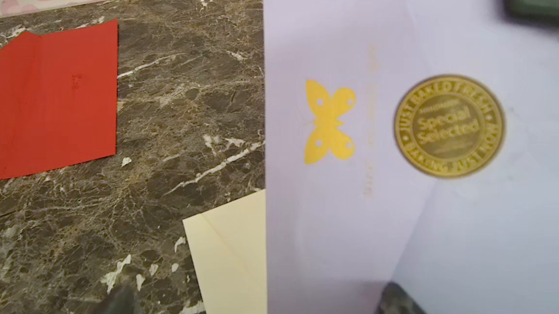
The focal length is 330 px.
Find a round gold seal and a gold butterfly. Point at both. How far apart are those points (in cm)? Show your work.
Round gold seal: at (450, 113), depth ~ 7.9 cm
Gold butterfly: at (327, 107), depth ~ 8.8 cm
Gap across the image ~ 2.8 cm
Depth gap = 8.8 - 7.9 = 0.9 cm
Distance = sqrt(gap across the image**2 + depth gap**2) = sqrt(2.8**2 + 0.9**2) = 2.9 cm
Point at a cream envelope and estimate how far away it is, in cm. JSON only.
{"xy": [226, 231], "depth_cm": 28.5}
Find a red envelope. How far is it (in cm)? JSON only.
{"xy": [42, 93], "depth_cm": 38.2}
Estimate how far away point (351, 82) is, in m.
0.086
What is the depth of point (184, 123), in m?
0.357
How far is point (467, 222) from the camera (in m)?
0.081
